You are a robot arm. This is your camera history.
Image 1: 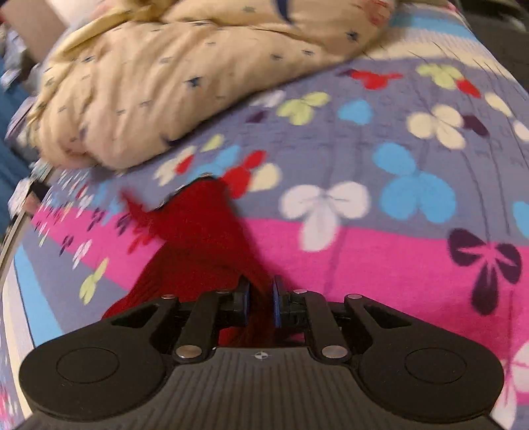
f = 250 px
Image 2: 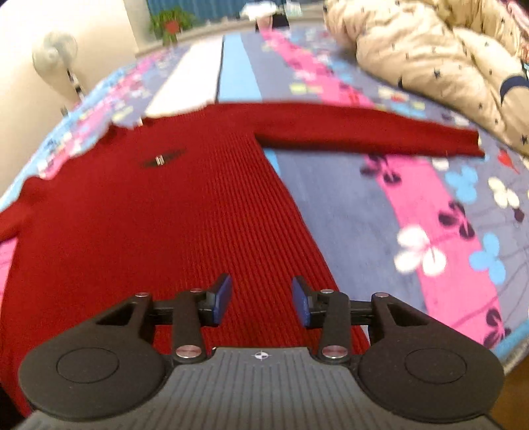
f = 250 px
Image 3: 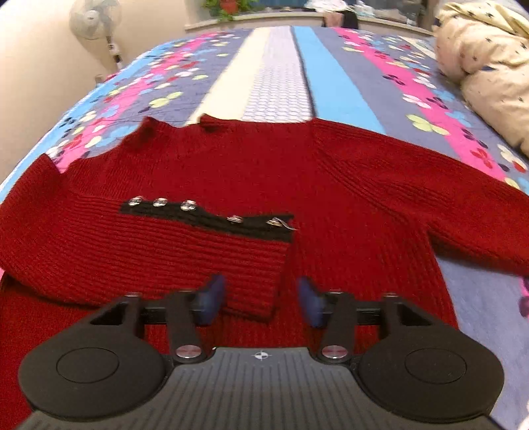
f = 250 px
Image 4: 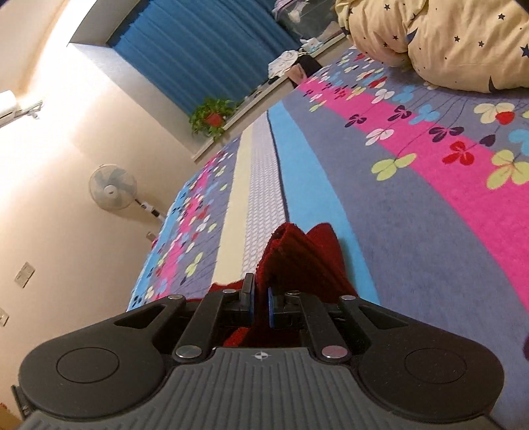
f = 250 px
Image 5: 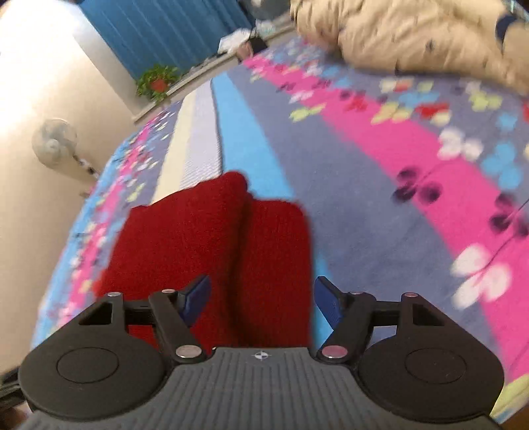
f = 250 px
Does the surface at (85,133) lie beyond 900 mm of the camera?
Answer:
yes
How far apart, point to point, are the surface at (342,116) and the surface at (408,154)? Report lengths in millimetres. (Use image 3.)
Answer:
My estimate is 135 mm.
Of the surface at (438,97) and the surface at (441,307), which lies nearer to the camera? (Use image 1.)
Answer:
The nearer one is the surface at (441,307).
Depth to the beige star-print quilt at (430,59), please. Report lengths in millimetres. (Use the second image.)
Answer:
Around 386 mm.
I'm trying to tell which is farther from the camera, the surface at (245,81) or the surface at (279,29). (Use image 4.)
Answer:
The more distant is the surface at (245,81).
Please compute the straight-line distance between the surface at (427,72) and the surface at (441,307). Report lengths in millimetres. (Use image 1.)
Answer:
I get 301 mm.
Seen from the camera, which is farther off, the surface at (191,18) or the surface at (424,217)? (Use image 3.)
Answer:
Probably the surface at (191,18).
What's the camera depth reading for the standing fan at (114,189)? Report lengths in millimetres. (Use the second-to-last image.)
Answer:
Roughly 1771 mm.
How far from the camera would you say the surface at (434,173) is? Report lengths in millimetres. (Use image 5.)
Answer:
Estimated at 248 mm.
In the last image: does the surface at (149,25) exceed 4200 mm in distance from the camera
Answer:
no
